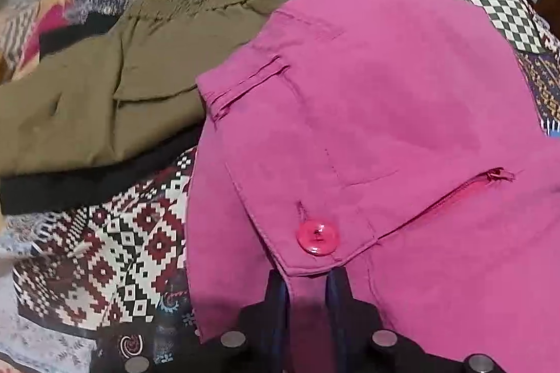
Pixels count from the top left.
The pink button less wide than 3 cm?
yep
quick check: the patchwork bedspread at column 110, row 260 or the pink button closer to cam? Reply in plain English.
The pink button, by the look of it.
